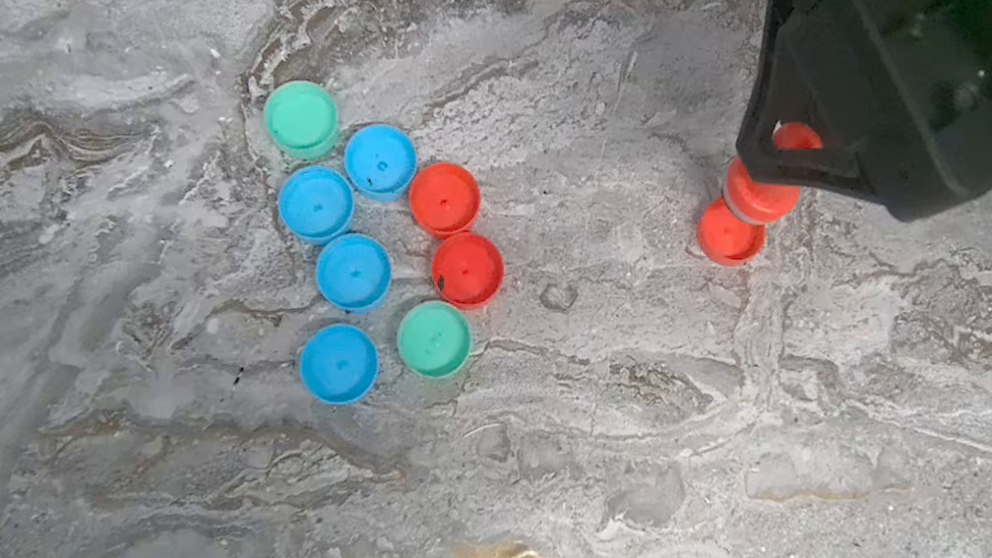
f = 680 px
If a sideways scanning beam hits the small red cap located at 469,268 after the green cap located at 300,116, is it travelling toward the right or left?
right
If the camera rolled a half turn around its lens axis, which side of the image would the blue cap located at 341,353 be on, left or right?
right
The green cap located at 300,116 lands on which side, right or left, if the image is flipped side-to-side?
right
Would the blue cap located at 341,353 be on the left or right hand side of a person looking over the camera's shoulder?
left
